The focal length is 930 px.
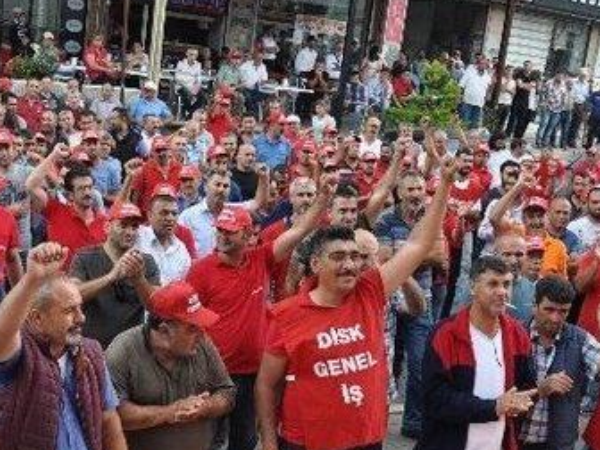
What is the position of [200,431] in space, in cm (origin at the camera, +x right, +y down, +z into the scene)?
(-44, 92, 410)

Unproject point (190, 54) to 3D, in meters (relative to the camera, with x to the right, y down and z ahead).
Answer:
(-2.07, -3.19, 17.64)

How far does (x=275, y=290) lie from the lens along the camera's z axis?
6179 millimetres

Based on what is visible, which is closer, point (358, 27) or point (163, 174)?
point (163, 174)

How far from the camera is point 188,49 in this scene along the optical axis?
65.2 feet

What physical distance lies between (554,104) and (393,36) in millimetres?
4408

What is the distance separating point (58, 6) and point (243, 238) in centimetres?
1658

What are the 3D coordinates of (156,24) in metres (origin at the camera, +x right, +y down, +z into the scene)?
(-2.31, -3.22, 15.08)

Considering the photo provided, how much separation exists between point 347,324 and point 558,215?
13.4 feet

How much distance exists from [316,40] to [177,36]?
3.33 m

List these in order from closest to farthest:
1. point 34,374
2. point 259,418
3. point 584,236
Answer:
point 34,374 → point 259,418 → point 584,236

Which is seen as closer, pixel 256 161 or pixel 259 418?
pixel 259 418

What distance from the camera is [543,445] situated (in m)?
4.79

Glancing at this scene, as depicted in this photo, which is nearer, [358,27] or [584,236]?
[584,236]

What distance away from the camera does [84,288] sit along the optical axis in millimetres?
5002

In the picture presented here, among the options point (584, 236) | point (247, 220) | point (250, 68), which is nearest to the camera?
point (247, 220)

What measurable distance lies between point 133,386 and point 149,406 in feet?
0.36

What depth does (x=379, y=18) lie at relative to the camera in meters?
23.5

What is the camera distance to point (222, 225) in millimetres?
5247

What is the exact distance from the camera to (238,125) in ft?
39.5

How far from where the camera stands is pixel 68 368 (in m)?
3.52

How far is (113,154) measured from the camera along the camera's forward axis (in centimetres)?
1079

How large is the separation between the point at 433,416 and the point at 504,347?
49cm
